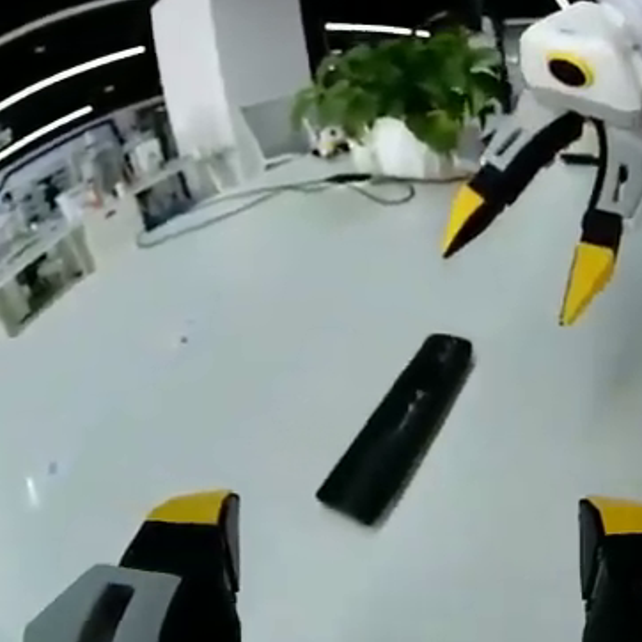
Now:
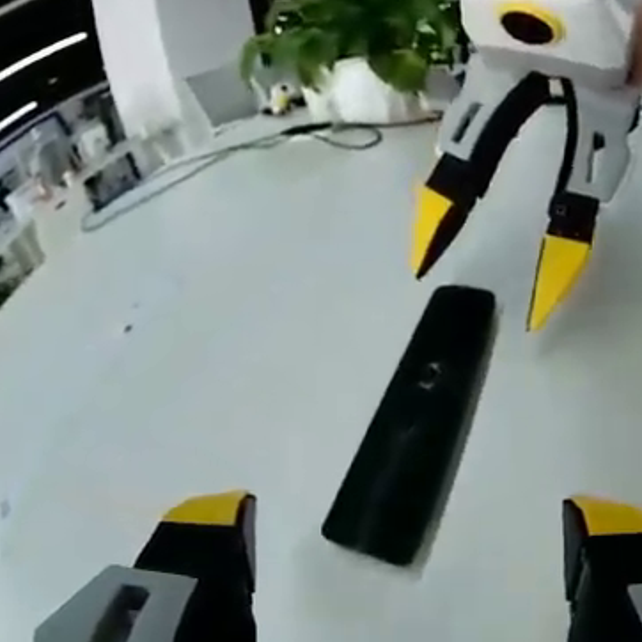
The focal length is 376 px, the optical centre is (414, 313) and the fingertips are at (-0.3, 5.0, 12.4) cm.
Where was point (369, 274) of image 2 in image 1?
[393, 313]
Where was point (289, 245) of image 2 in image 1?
[323, 287]
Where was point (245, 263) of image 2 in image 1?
[284, 298]
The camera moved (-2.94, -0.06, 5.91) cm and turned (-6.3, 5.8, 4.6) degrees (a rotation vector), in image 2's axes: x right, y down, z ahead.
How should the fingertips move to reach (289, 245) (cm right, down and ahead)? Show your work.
Same point in image 1: (323, 287)
Lens distortion: too large to triangulate
Depth ~ 30.2 cm
Right of the camera ~ -10.6 cm
Down from the camera ~ -5.8 cm
Offset = (right, down, depth) - fingertips = (-10.6, -5.8, 30.2) - (-0.3, 5.0, 12.4) = (-10.3, -10.8, 17.8) cm
Between the fingers? no
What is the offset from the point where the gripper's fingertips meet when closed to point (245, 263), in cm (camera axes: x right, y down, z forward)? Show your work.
Same point in image 1: (284, 298)
Lens distortion: too large to triangulate
Depth ~ 29.3 cm
Right of the camera ~ -14.3 cm
Down from the camera ~ -4.3 cm
Offset = (right, down, depth) - fingertips = (-14.3, -4.3, 29.3) - (-0.3, 5.0, 12.4) = (-14.0, -9.3, 16.9) cm
Between the fingers? no
